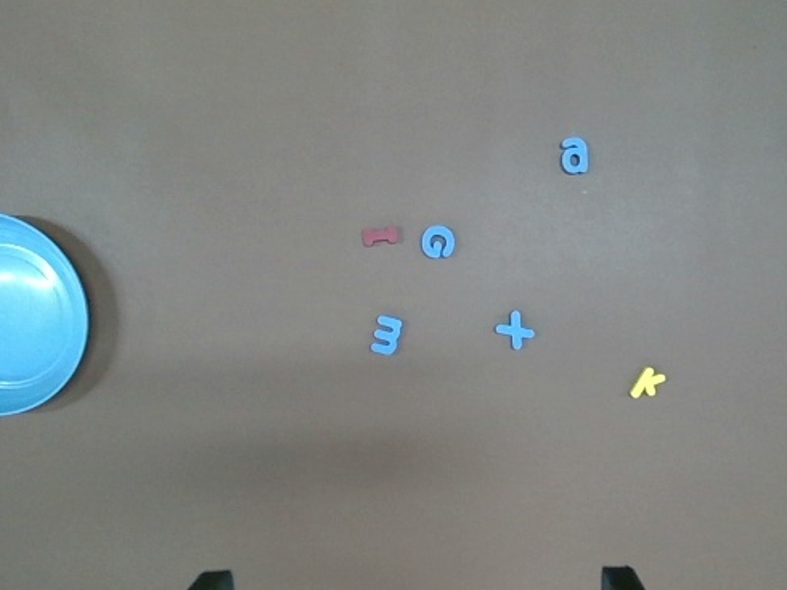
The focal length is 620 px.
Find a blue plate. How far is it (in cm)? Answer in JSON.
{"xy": [16, 320], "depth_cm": 61.6}
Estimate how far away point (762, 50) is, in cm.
58.1
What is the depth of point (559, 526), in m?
0.637
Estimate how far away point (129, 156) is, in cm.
60.5
